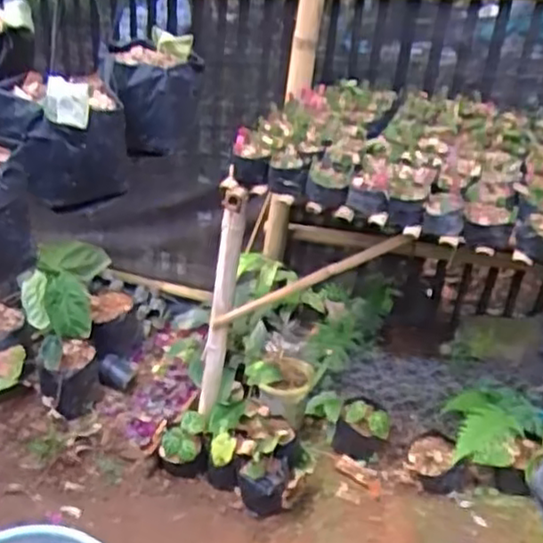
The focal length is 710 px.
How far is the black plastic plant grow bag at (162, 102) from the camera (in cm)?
103.4
